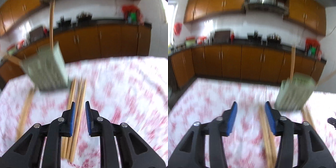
Question: The chopsticks at (79, 93) from point (144, 77), distance?
A: 833 millimetres
B: 263 millimetres
C: 468 millimetres
D: 148 millimetres
Answer: B

Question: How much farther than the chopsticks at (79, 93) is point (133, 38) from the camera?
A: 839 millimetres
B: 482 millimetres
Answer: A

Question: Estimate the distance from the camera to point (31, 119).
A: 134 millimetres
B: 203 millimetres
Answer: B

Question: Does the gap between the lens and the green holder at (47, 72) exceed 500 millimetres?
A: No
B: Yes
Answer: A

Question: From the camera, how far is point (144, 77)?
A: 250 millimetres
B: 383 millimetres
C: 899 millimetres
D: 587 millimetres
Answer: A

